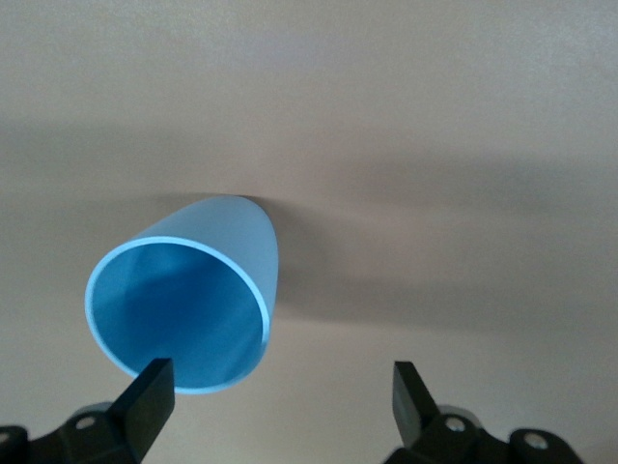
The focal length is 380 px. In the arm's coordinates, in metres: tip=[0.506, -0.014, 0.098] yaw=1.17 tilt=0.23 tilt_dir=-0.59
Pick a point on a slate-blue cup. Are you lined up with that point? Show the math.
Slate-blue cup: pixel (183, 294)
Spot straight below the gripper: (300, 268)
Error right in the picture: about -0.067 m
Error up in the picture: about 0.003 m
Picture right, in the arm's axes = (cos(yaw), sin(yaw)) = (cos(1.17), sin(1.17)) = (0.390, 0.921)
Picture up, in the arm's axes = (-sin(yaw), cos(yaw)) = (-0.921, 0.390)
Move = error right * picture right + error up * picture up = -0.067 * (0.390, 0.921) + 0.003 * (-0.921, 0.390) = (-0.029, -0.061) m
New position = tip + move = (0.506, -0.014) + (-0.029, -0.061) = (0.477, -0.075) m
Distance to move = sqrt((-0.029)^2 + (-0.061)^2) = 0.068 m
Lined up (within 0.02 m)? 0.068 >= 0.02, so no
